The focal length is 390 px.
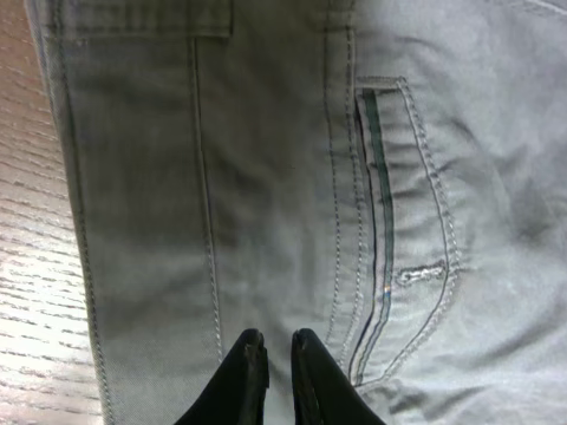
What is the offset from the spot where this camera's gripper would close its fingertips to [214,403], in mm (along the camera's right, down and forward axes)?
(-9, -4, -36)

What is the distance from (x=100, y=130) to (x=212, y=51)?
0.040 metres

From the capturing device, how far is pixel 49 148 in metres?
0.127

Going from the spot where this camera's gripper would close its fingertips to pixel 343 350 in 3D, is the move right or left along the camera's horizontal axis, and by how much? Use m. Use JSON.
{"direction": "right", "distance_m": 0.025}

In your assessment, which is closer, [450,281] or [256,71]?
[256,71]

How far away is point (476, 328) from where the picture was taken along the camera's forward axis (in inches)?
6.01

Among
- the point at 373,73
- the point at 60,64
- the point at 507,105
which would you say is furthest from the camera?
the point at 507,105

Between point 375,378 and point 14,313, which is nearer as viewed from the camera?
point 14,313

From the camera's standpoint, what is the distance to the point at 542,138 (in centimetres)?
16.3

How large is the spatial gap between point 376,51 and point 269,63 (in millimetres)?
37

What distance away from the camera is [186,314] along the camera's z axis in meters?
0.120

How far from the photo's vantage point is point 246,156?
0.121 meters

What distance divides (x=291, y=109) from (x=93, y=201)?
0.066 metres

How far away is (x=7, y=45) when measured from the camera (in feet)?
0.382

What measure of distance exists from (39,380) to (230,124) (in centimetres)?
11.8

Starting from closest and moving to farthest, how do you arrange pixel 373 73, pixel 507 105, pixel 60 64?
pixel 60 64 → pixel 373 73 → pixel 507 105

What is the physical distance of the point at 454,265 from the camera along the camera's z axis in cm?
13.9

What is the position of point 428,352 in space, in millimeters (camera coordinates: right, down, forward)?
(59, 57, 155)

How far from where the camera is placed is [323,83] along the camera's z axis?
12.4 cm

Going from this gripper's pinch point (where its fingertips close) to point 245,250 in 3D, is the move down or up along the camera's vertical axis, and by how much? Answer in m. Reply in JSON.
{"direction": "up", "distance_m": 0.021}

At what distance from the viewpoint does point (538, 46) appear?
15.7cm

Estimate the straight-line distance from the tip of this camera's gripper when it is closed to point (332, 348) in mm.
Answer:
57

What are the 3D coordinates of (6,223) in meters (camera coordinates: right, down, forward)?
(-0.093, 0.004, 0.126)

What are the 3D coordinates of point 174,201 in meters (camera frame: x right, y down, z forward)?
(-0.033, -0.003, 0.116)

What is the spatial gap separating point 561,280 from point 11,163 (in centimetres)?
21.1

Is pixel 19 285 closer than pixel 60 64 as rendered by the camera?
No

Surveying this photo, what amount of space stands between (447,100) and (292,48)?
6.1cm
